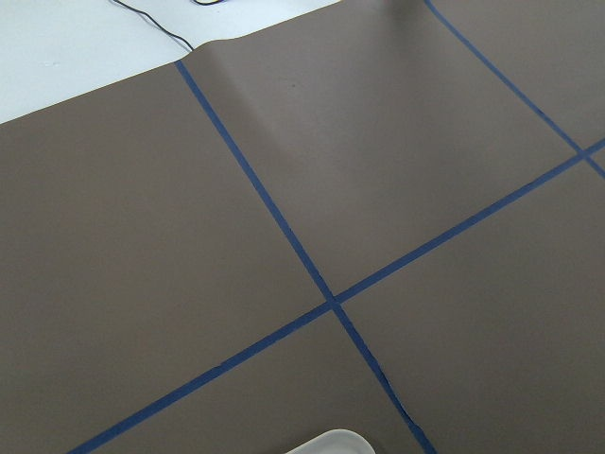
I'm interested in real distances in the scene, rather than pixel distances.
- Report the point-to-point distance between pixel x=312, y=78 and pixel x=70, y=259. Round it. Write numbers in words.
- fifteen inches
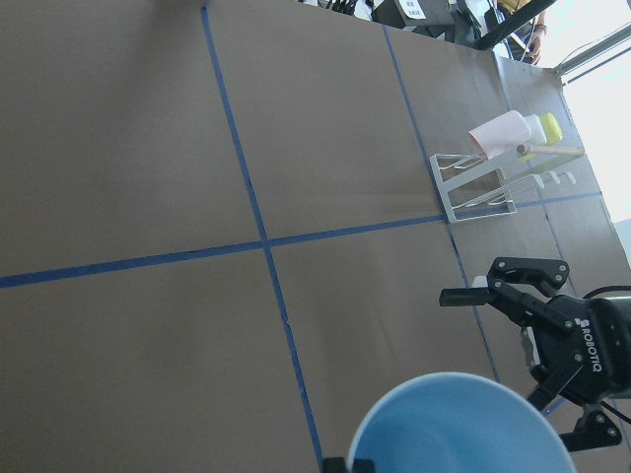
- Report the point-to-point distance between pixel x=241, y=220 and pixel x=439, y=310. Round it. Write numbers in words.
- fifteen inches
